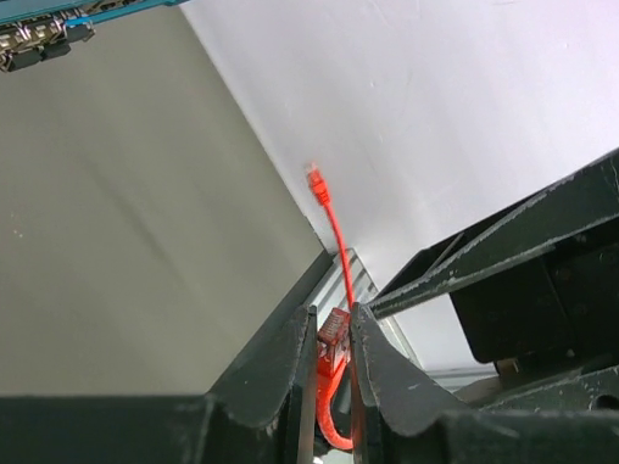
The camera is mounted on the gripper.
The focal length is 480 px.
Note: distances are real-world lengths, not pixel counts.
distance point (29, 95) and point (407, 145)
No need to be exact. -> Estimated: 0.44m.
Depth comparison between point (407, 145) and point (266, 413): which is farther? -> Point (407, 145) is deeper.
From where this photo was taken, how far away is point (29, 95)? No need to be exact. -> The depth is 0.46m.
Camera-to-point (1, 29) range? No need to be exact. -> Around 0.16m.
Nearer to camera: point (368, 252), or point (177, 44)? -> Point (177, 44) sits closer.
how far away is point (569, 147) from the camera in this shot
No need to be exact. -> 0.56m or so.
